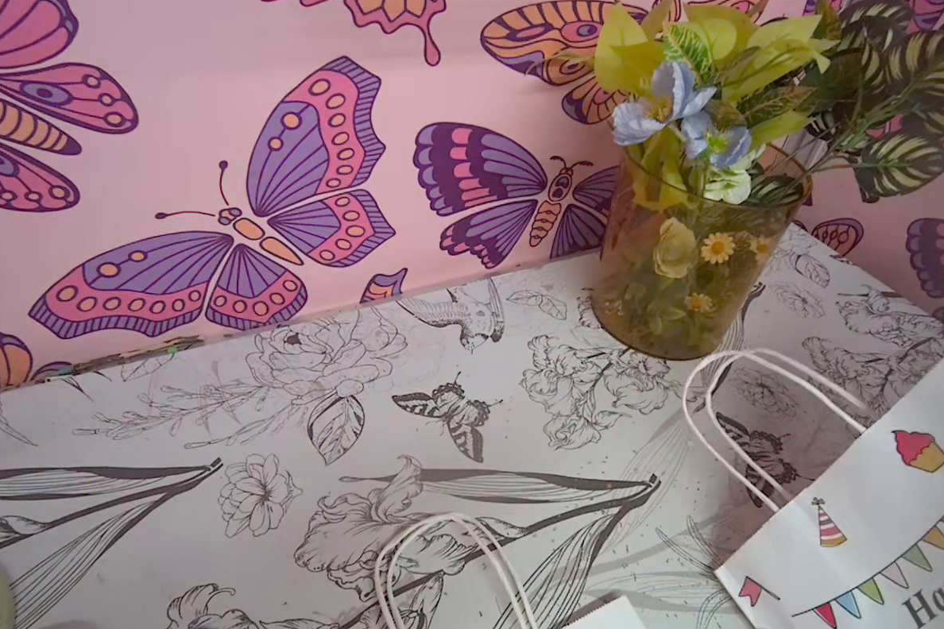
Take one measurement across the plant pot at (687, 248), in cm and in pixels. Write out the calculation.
Physical span ≈ 14.1 cm
Edges: (607, 228), (766, 263)
Span in pixels = sqrt((766 - 607)^2 + (263 - 228)^2) = 163 px
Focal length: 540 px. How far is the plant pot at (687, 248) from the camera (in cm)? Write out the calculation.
Depth = focal length * physical span / span in pixels = 540 * 14.1 / 163 = 46.7 cm
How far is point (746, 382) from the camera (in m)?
0.515
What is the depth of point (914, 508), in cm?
32.9
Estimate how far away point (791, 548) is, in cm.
35.0
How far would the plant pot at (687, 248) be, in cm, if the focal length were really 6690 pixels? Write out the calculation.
Depth = focal length * physical span / span in pixels = 6690 * 14.1 / 163 = 578.7 cm
